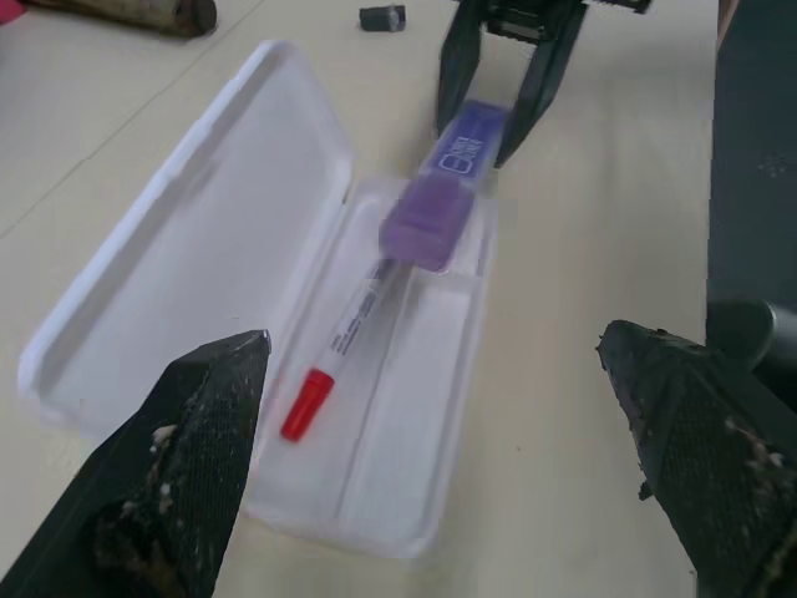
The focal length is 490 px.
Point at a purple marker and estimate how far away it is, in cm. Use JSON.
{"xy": [425, 224], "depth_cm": 20.7}
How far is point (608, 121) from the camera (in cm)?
34.6
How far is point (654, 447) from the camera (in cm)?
8.2
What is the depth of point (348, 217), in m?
0.284
